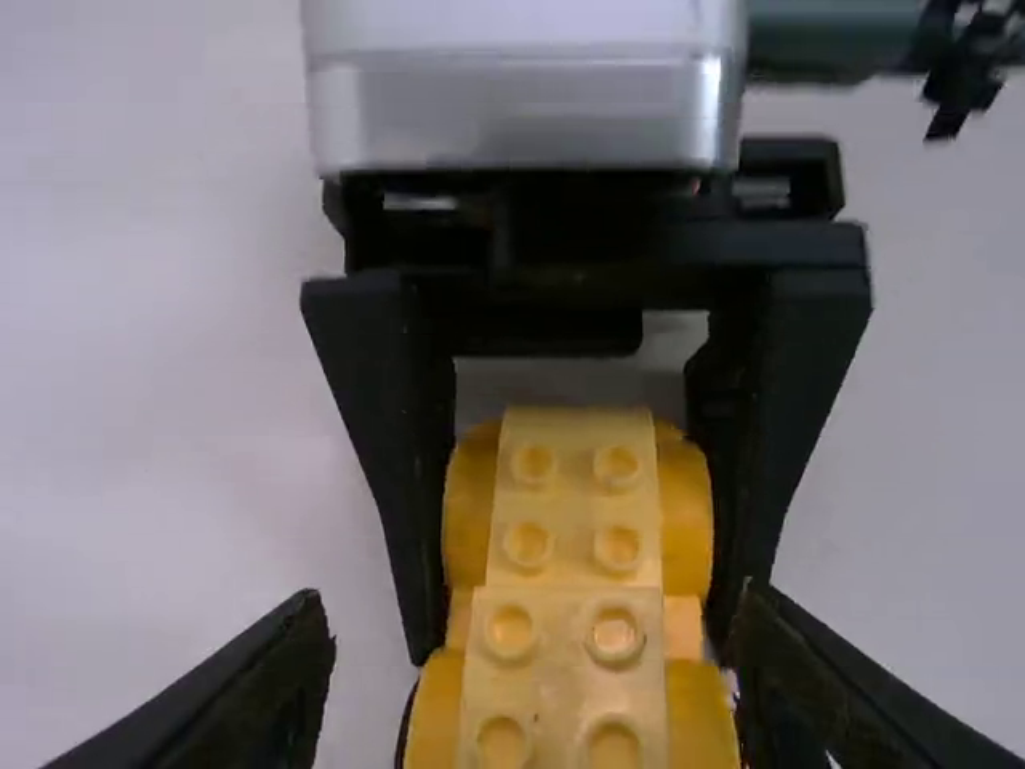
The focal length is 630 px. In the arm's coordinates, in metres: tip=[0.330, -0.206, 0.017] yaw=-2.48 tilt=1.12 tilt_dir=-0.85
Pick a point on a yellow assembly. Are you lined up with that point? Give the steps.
Yellow assembly: pixel (575, 497)
Where the gripper would land if lowered vertically: (538, 640)
Gap right in the picture ≈ 0.007 m
Gap up in the picture ≈ 0.027 m
Picture right, in the arm's axes = (cos(yaw), sin(yaw)) = (cos(-2.48), sin(-2.48)) = (-0.789, -0.614)
Picture up, in the arm's axes = (-sin(yaw), cos(yaw)) = (0.614, -0.789)
Move = gap right × picture right + gap up × picture up = 0.007 × (-0.789, -0.614) + 0.027 × (0.614, -0.789) = (0.011, -0.026) m
Goal = tip + move = (0.330, -0.206) + (0.011, -0.026) = (0.341, -0.232) m
Distance to move = √(0.011² + (-0.026)²) = 0.028 m
Lined up (within 0.02 m)? 0.028 ≥ 0.02, so no
